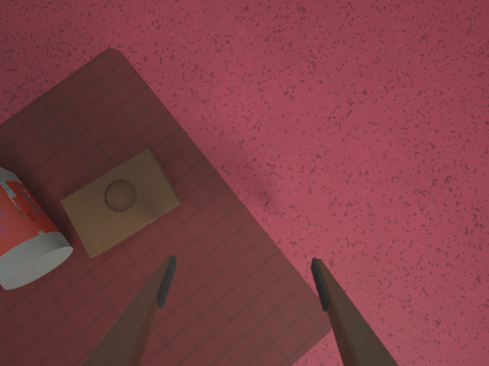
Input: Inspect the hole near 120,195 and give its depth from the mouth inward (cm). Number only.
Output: 0.4
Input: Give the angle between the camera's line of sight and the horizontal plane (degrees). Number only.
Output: 83
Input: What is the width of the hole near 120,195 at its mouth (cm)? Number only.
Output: 2.7
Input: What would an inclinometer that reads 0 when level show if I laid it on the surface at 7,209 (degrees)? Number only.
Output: 48
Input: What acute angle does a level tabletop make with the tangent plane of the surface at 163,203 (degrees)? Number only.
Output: 0
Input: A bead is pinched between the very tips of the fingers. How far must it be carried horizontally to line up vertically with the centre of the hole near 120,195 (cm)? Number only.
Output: 11.3
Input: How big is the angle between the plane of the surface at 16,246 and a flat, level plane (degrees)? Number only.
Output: 27
